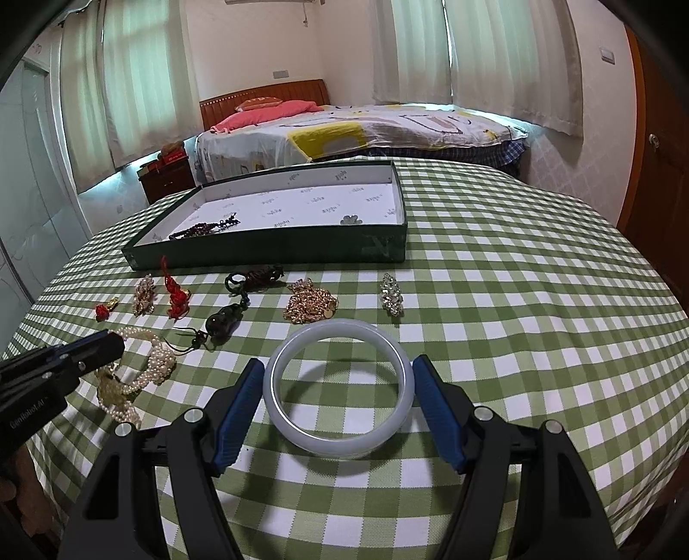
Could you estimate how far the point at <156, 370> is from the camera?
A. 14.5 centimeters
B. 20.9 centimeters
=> A
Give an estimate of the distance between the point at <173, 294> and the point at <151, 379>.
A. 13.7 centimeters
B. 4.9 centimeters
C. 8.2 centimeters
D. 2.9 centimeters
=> C
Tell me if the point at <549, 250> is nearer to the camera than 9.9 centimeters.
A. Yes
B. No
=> B
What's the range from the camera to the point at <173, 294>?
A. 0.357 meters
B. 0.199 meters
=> B
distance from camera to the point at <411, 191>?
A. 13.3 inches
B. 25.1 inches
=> A
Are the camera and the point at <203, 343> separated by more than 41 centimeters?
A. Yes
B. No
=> B
